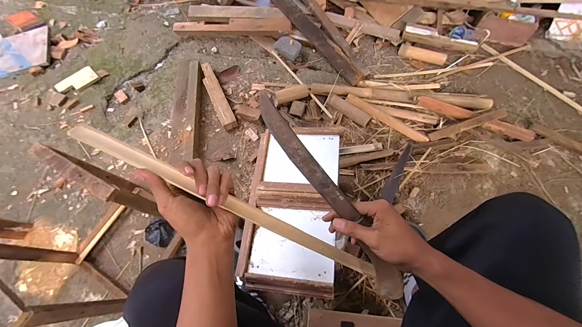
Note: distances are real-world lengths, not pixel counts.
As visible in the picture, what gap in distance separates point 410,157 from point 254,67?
754mm

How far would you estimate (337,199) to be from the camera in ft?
1.203

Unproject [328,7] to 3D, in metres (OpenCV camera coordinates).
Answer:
(0.178, -0.749, 1.182)

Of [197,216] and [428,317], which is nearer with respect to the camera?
[197,216]

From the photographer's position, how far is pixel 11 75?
3.932ft

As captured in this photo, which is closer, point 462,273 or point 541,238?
point 462,273

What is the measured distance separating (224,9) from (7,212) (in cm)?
119.0

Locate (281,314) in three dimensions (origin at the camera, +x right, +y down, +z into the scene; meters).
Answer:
(-0.028, 0.455, 0.742)

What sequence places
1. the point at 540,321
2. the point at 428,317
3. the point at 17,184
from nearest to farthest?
the point at 540,321
the point at 428,317
the point at 17,184

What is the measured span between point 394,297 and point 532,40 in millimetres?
1337

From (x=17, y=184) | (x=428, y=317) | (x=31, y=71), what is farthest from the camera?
(x=31, y=71)

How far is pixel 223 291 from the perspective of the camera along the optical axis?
301 mm

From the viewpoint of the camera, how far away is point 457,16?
3.510 ft

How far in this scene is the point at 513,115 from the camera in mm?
951

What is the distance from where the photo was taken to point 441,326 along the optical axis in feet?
1.316

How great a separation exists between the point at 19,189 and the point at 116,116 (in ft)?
1.467

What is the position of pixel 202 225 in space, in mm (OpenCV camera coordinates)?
(-107, 75, 298)

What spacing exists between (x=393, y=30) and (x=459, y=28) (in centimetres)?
26.6

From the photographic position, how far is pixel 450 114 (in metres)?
0.910

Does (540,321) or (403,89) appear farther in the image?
(403,89)

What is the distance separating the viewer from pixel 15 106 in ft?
3.678

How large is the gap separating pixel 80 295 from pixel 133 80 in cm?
90.2

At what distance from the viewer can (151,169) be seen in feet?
0.980
